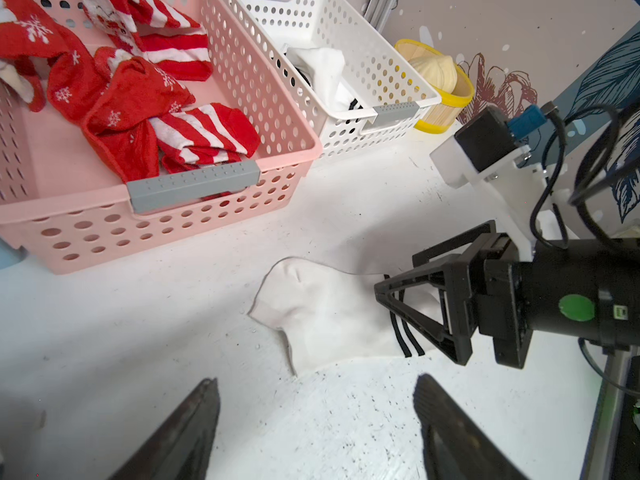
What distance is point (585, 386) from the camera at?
It's about 313 millimeters away.
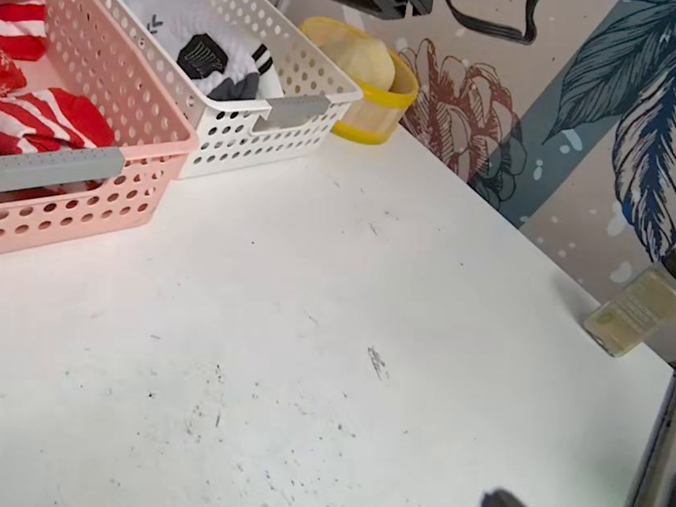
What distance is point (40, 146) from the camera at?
It's about 336 millimeters away.
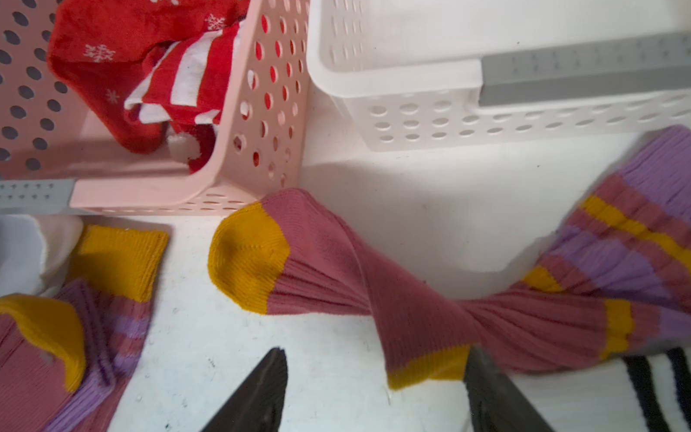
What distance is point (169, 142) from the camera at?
It's about 194 millimeters away.
